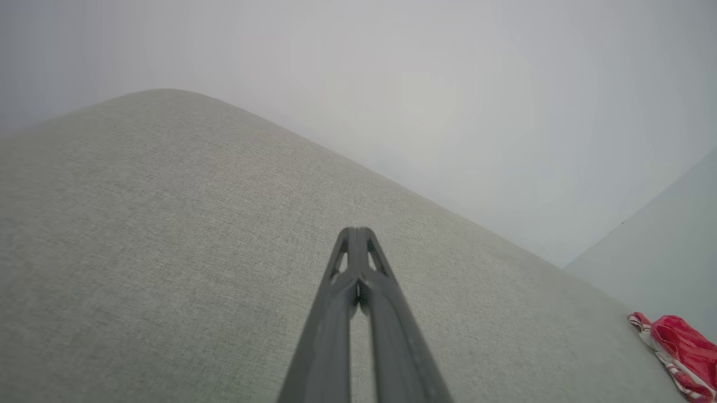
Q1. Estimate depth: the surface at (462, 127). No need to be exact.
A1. approx. 23in

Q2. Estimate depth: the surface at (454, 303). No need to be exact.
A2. approx. 11in

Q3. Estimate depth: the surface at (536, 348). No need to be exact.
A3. approx. 11in

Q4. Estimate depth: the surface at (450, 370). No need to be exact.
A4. approx. 8in

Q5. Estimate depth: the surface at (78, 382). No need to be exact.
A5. approx. 5in

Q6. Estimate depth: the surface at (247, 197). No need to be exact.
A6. approx. 10in

